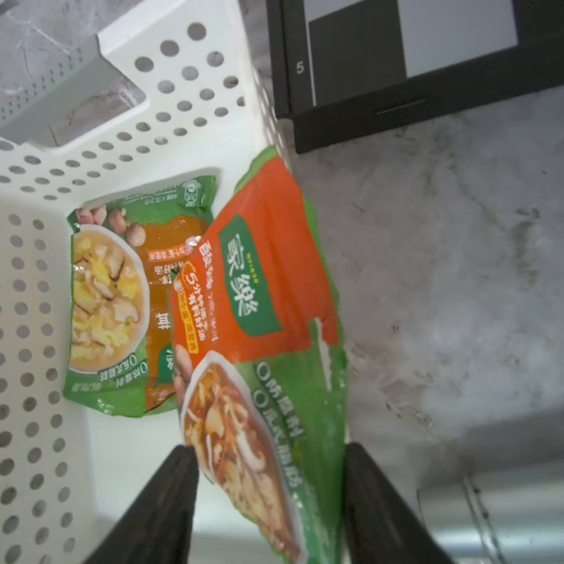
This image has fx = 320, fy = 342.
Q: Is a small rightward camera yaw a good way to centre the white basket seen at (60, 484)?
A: no
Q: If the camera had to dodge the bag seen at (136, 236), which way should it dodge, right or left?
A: right
